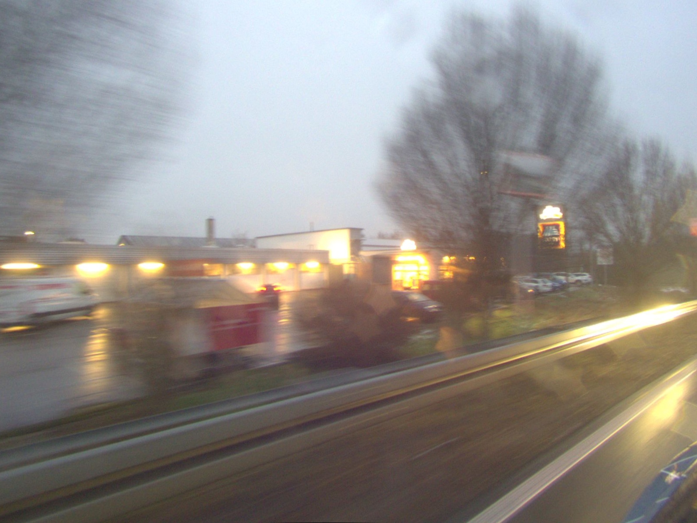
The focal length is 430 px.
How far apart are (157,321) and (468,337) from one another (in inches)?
570

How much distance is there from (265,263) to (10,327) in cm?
2896

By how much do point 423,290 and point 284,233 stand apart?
4152cm

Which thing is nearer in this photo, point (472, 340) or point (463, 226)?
point (463, 226)

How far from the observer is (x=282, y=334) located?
57.7 ft

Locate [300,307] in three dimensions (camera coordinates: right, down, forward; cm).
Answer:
(-151, 141, 1359)

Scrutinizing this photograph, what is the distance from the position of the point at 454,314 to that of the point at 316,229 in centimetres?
4303

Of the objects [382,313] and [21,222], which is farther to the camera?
[382,313]

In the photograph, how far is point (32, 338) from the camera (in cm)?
1686

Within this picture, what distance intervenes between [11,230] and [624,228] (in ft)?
70.7

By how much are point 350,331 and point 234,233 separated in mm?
69774

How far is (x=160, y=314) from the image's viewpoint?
916cm

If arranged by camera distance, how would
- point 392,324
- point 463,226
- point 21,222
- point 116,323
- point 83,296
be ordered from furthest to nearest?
point 392,324
point 463,226
point 116,323
point 83,296
point 21,222

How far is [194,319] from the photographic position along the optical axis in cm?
904

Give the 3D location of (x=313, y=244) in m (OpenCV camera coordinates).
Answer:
(-5.08, -2.37, 62.54)

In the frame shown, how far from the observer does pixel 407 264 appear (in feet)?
174

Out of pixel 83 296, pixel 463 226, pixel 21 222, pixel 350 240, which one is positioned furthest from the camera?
pixel 350 240

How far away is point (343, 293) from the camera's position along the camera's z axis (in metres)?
13.9

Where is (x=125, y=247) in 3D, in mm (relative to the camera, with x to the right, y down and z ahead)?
(-19133, -1165, 36213)

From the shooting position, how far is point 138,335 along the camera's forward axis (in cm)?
831

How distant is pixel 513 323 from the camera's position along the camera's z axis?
23.6 m

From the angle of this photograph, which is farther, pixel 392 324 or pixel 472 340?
pixel 472 340

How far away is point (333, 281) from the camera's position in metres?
13.6
